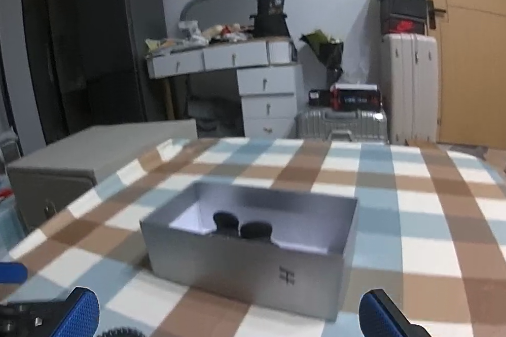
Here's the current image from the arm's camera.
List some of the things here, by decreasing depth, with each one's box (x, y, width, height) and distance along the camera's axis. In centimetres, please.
- white drawer cabinet: [244, 117, 51, 22]; 181.7 cm
- white drawer cabinet: [149, 50, 55, 29]; 178.7 cm
- white drawer cabinet: [242, 95, 56, 24]; 175.0 cm
- white drawer cabinet: [203, 42, 65, 28]; 164.8 cm
- silver suitcase: [296, 108, 92, 35]; 145.4 cm
- black round-topped object: [213, 211, 26, 26]; 31.0 cm
- black round-topped object: [240, 221, 33, 21]; 28.7 cm
- gray rectangular box: [140, 181, 218, 139]; 21.3 cm

